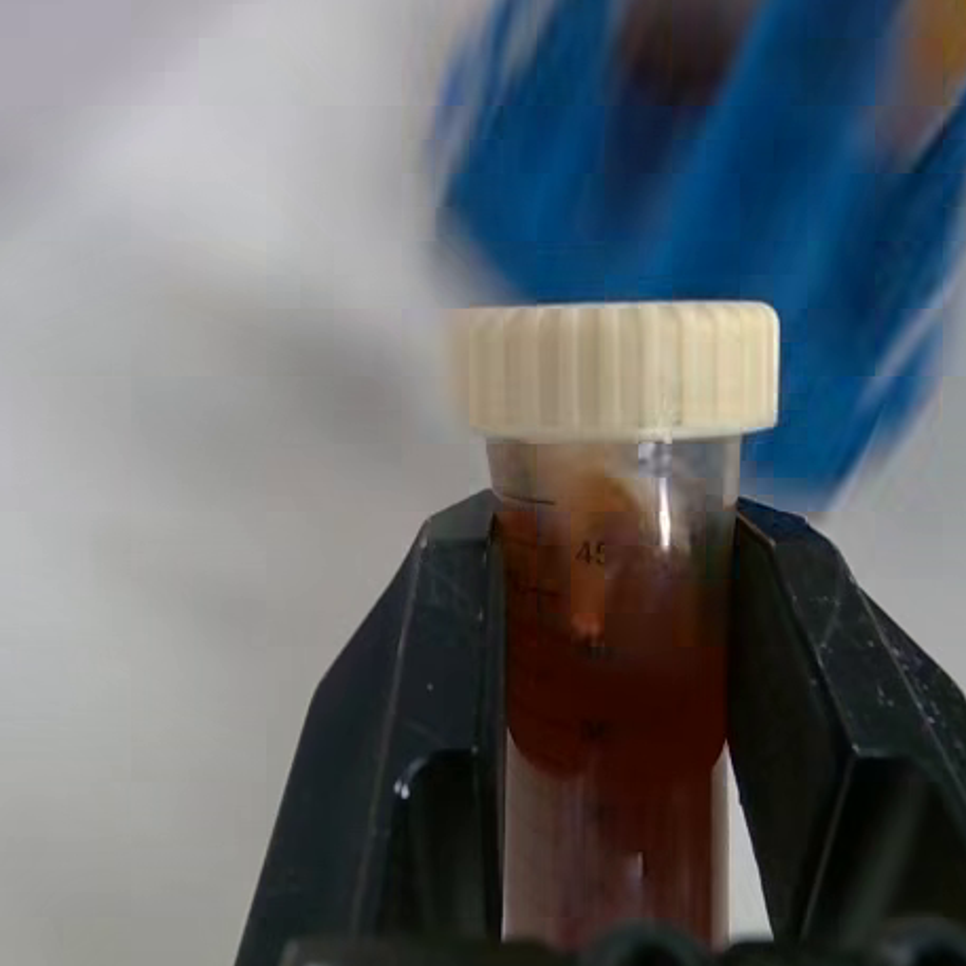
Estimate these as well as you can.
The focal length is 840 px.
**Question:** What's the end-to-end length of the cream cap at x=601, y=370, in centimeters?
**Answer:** 3.1 centimeters

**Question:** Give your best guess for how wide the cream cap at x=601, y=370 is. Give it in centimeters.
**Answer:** 1.2 centimeters

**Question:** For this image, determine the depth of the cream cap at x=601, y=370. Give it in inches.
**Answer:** 3.0 inches

